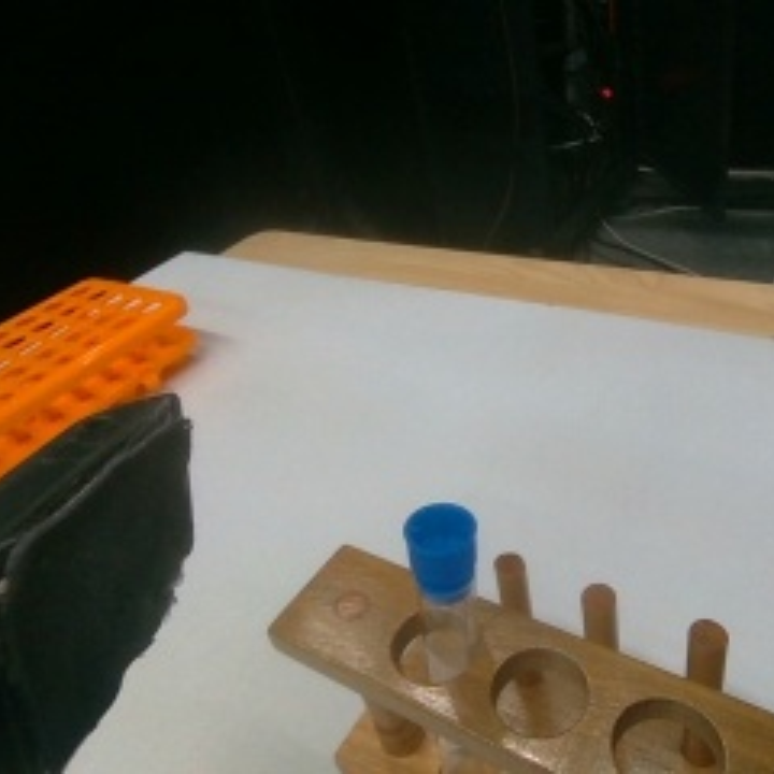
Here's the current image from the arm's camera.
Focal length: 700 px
At full length, the blue cap located at x=443, y=527 measures close to 2.2cm.
A grasp on the blue cap located at x=443, y=527 requires a jaw opening of about 1.4cm.
From the lens, the blue cap located at x=443, y=527 is about 15.6cm away.
